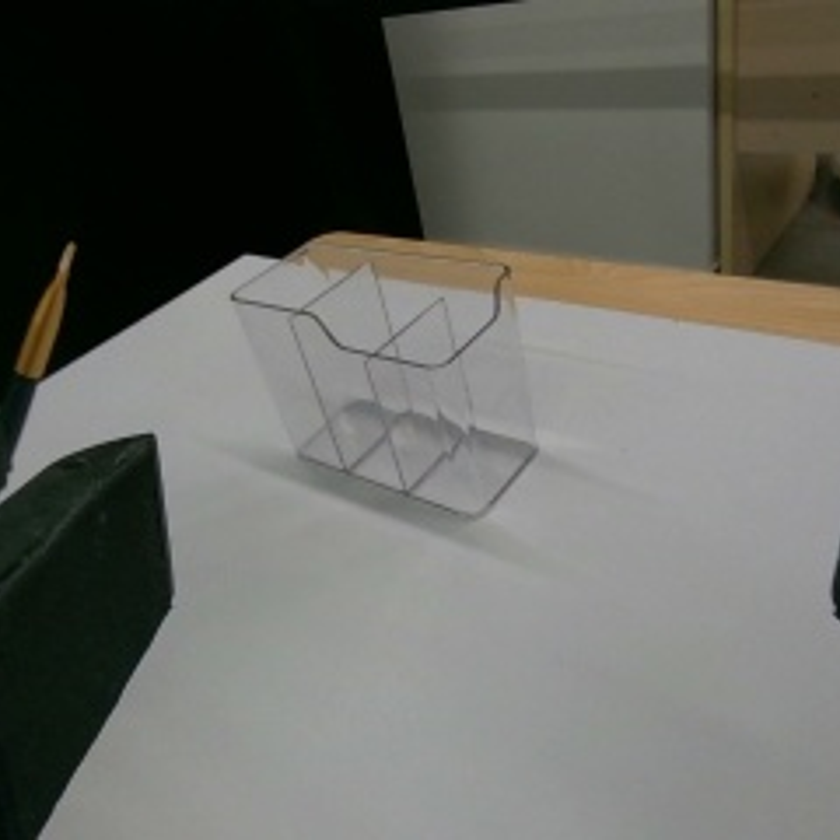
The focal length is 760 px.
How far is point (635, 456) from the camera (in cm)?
36.1
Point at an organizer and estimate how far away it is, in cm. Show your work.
Pixel: (379, 302)
Edges: (260, 365), (525, 392)
Size in pixels = sqrt((525 - 260)**2 + (392 - 365)**2) = 266 px
Physical size ~ 13.2 cm
Depth = focal length * physical size / size in pixels = 760 * 13.2 / 266 = 37.7 cm
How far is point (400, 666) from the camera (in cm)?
29.3
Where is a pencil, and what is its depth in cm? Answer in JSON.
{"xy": [33, 355], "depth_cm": 22.5}
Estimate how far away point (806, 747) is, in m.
0.236
